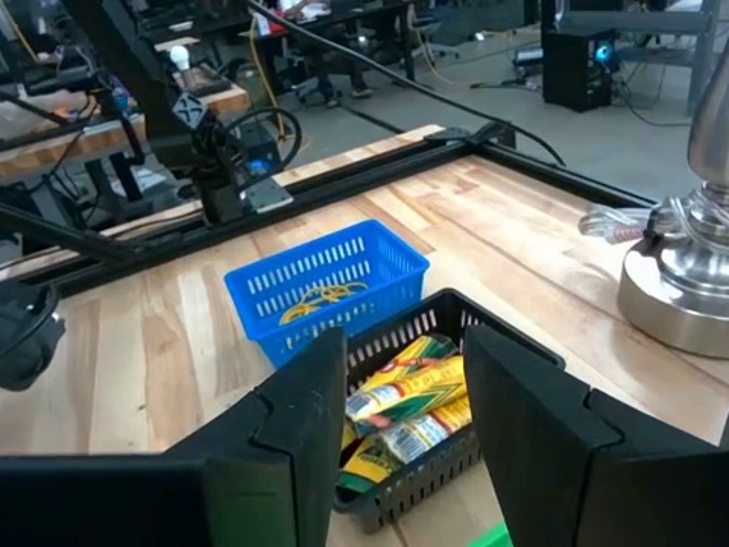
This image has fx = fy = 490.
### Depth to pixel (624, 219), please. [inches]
16.4 in.

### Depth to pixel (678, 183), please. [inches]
86.2 in.

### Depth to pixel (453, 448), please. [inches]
10.7 in.

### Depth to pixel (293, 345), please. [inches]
14.8 in.

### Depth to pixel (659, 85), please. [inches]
129.9 in.

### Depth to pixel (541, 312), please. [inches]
16.1 in.

